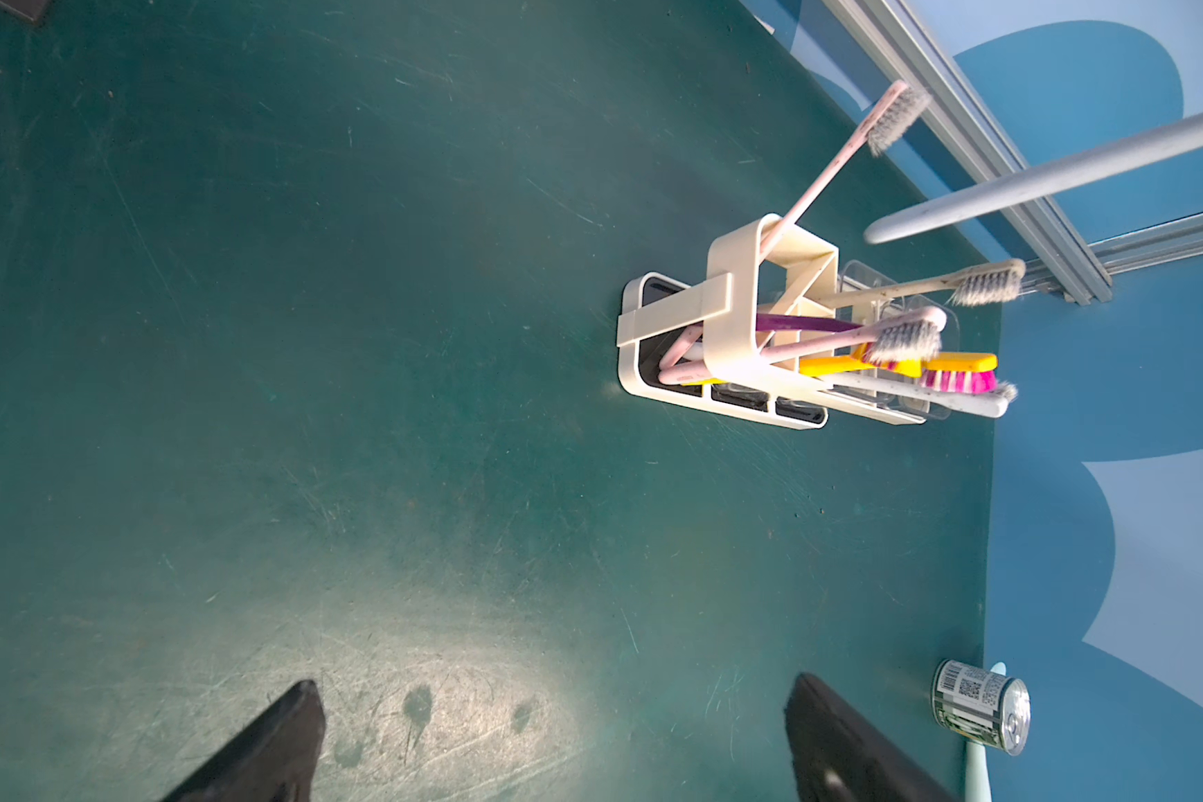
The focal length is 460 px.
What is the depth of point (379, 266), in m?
0.252
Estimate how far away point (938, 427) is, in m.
0.562
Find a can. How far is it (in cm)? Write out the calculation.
Pixel: (981, 702)
Edges: (971, 739), (991, 672)
Apparent size = sqrt((991 - 971)^2 + (739 - 672)^2) = 70 px
Actual size: about 7.2 cm
Distance from the camera = focal length * actual size / apparent size = 460 * 7.2 / 70 = 47.3 cm
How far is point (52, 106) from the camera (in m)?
0.191
